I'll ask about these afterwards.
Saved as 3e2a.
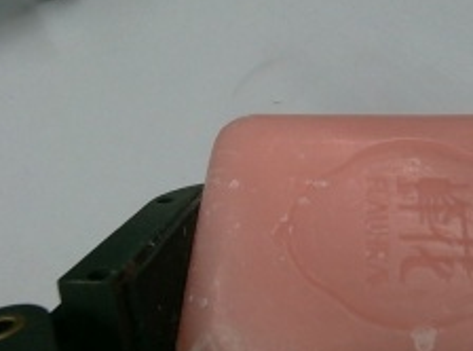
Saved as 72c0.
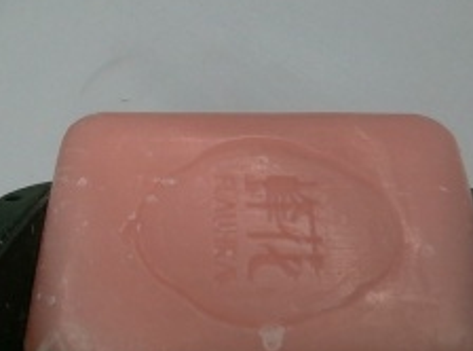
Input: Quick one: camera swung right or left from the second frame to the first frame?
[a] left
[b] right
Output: a
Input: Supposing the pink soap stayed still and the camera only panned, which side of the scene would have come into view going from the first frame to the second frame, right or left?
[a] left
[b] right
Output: b
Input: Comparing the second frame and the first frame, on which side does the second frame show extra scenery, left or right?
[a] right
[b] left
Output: a
